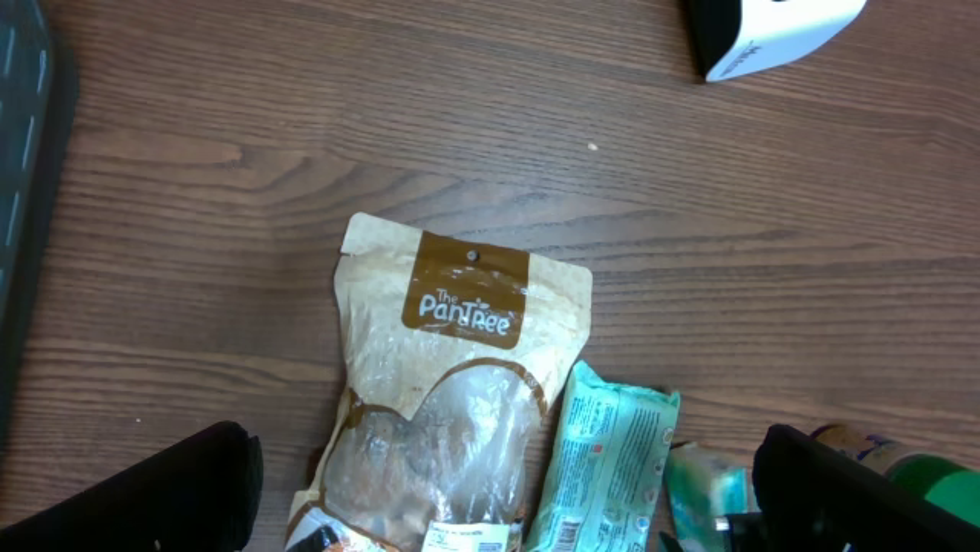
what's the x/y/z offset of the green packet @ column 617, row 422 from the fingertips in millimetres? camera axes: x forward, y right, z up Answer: (209, 78, -55)
